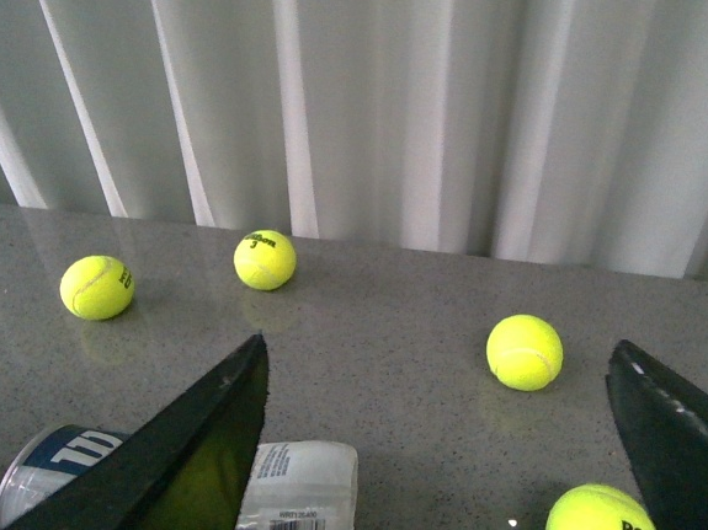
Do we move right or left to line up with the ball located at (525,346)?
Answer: For the ball located at (525,346), it's right.
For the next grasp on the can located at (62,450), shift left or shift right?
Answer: Going by the photo, left.
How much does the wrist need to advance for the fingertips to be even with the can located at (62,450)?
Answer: Close to 112 millimetres.
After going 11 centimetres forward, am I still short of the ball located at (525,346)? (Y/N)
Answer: Y
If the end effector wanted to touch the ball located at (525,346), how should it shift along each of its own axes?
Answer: The gripper should go 109 millimetres right, 223 millimetres down and 247 millimetres forward.
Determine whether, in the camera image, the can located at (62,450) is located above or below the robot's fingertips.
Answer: The can located at (62,450) appears below the robot's fingertips in the camera image.
